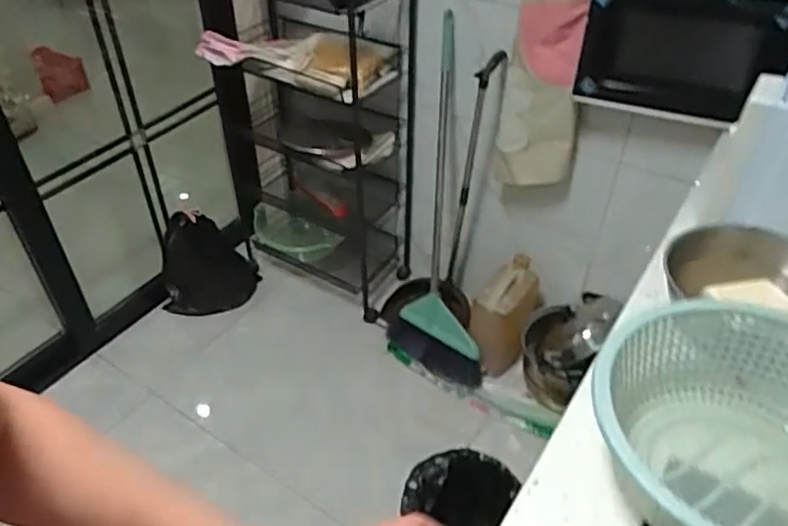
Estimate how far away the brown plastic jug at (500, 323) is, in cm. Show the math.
Endpoints: (529, 257), (483, 372)
Real size ≈ 33.8 cm
Size in the image = sqrt((529 - 483)^2 + (372 - 257)^2) = 124 px
Focal length ≈ 630 px
Distance = focal length * real size / size in the image = 630 * 33.8 / 124 = 171.7 cm
